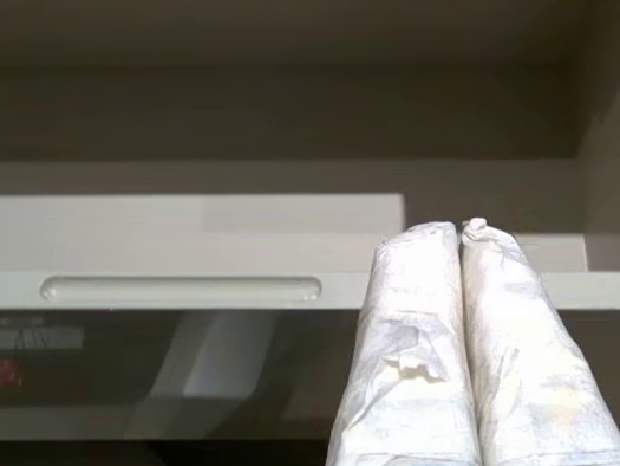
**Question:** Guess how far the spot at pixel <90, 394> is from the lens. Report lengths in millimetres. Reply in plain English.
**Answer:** Along the camera's viewing axis, the spot at pixel <90, 394> is 462 millimetres out.

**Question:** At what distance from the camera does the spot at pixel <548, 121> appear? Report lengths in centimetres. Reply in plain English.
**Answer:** In camera coordinates, the spot at pixel <548, 121> has a depth of 59.3 centimetres.

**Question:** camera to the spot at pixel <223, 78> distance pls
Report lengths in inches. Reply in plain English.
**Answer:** Seen from the camera, the spot at pixel <223, 78> lies at a depth of 25.1 inches.

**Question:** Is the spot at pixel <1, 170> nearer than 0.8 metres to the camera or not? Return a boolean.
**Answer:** true

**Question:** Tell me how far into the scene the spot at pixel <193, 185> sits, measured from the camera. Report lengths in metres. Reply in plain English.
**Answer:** Seen from the camera, the spot at pixel <193, 185> lies at a depth of 0.594 metres.

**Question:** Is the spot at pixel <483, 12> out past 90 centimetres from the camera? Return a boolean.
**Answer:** false

